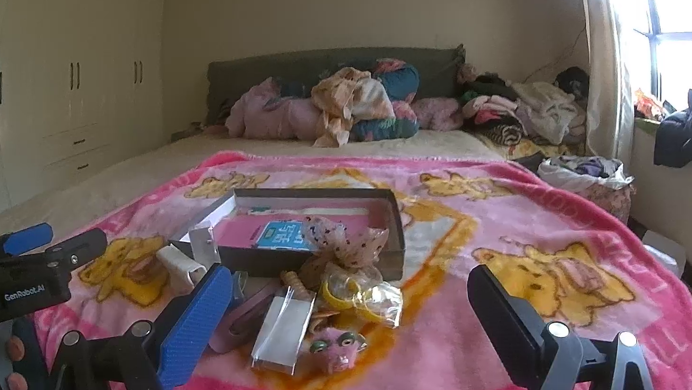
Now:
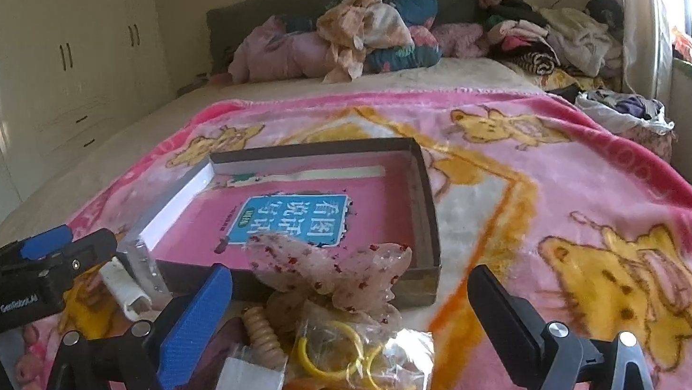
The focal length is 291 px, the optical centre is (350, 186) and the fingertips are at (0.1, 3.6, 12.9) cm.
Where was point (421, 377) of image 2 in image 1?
[395, 309]
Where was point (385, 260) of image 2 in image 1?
[375, 233]
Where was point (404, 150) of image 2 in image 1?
[383, 198]
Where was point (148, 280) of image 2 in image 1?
[207, 257]
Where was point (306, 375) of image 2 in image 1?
[326, 305]
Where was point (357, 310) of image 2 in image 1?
[358, 267]
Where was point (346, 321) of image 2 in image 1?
[351, 275]
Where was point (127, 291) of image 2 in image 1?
[187, 264]
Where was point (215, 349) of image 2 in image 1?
[261, 297]
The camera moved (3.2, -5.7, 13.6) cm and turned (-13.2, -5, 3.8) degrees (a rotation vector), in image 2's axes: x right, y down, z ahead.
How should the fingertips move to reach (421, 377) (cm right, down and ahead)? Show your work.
Match in image 1: (395, 309)
Lens distortion: too large to triangulate
Depth ≈ 13.2 cm
Right of the camera ≈ 4.0 cm
Down from the camera ≈ 10.5 cm
Offset = (right, down, depth) − fingertips = (4.0, 10.5, 13.2) − (0.1, 3.6, 12.9) = (3.9, 6.9, 0.3) cm
Is that point where the fingertips would close? no
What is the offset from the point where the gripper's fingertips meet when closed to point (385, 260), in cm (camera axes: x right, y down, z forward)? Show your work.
Match in image 1: (375, 233)
Lens distortion: small
Corrected for the turn = (375, 233) rotated by (13.2, 5, -3.8) degrees = (401, 163)
Disparity in y = 163 − 260 = -97 px
Pixels from centre = 163 − 186 = -23 px
Depth = (focal length × move down − pixels from centre × move ahead) / disparity = (291 × (-5.7) − (-23) × 13.6) / (-97) = (-1658.7 − (-312.8)) / (-97) = -1345.9 / (-97) = 13.9 cm
Right of the camera = (x − centre x) × depth / focal length = (385 − 350) × 13.9 / 291 = 1.7 cm
Down from the camera = (y − centre y) × depth / focal length = (260 − 186) × 13.9 / 291 = 3.5 cm
Offset = (right, down, depth) − fingertips = (1.7, 3.5, 13.9) − (0.1, 3.6, 12.9) = (1.6, -0.1, 1.0) cm
Is that point where the fingertips would close? maybe
